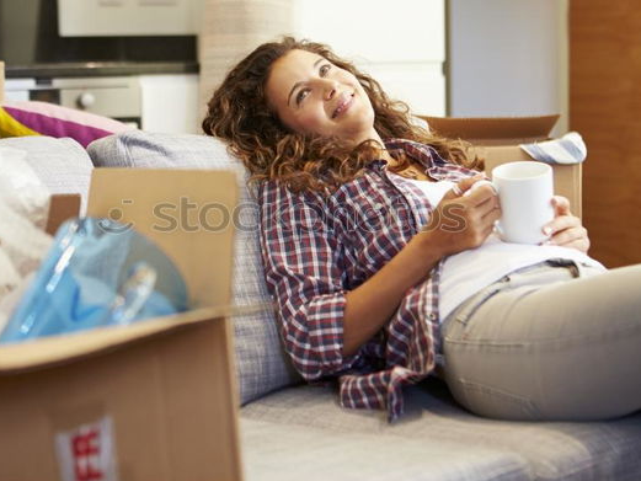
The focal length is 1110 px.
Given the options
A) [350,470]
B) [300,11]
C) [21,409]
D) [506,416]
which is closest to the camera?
[21,409]

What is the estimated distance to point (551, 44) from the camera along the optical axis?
15.1 ft

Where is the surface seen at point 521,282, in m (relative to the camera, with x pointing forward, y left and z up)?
(1.64, -0.29, -0.06)

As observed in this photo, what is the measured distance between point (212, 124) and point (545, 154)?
0.61 meters

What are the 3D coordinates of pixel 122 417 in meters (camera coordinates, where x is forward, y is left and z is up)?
(1.01, 0.18, -0.16)

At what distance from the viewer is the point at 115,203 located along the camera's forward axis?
1203mm

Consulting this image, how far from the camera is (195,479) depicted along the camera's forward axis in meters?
1.06

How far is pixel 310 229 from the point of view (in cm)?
174

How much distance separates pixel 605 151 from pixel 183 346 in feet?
11.6

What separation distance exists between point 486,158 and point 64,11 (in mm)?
2125

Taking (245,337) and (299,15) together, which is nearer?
(245,337)

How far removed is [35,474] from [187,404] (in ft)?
0.50

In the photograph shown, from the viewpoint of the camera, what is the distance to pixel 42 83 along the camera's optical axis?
3.32 meters

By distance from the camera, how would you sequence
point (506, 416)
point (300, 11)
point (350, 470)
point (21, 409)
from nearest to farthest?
point (21, 409), point (350, 470), point (506, 416), point (300, 11)

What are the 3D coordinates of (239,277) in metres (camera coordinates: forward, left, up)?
(1.74, 0.13, -0.06)

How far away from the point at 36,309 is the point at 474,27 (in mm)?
3752

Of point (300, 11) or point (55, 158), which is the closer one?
point (55, 158)

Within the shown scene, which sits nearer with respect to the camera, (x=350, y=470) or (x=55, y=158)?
(x=350, y=470)

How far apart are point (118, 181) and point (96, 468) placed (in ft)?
1.11

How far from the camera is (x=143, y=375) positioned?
40.0 inches

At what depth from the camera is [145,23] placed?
390 cm

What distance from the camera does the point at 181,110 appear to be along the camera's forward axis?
3.49 meters

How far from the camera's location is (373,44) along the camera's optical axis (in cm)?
360
